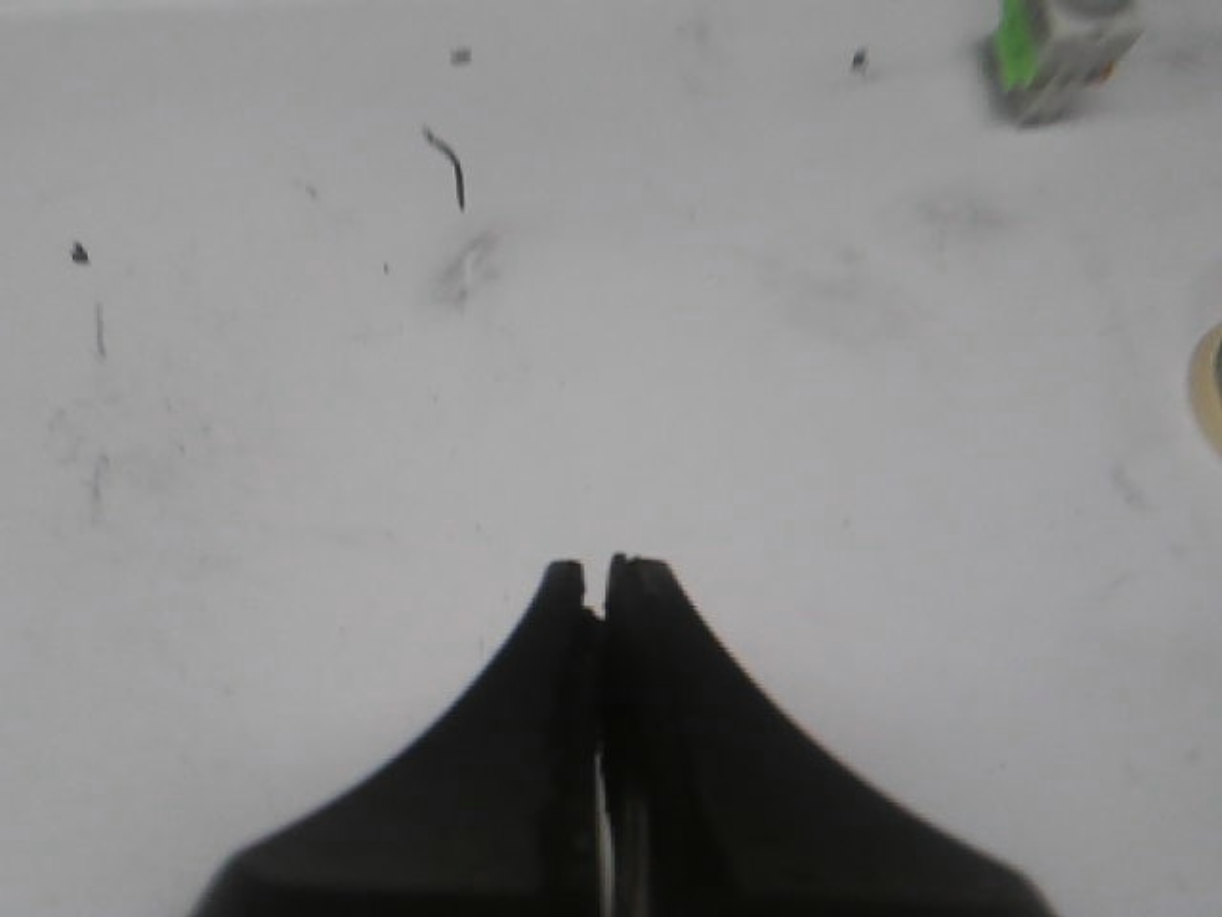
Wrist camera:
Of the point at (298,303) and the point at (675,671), the point at (298,303) is lower.
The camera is 28.5 cm above the work surface.
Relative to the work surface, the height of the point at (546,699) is 19.7 cm.
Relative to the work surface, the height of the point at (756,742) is 20.4 cm.
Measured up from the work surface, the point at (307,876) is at 22.3 cm.
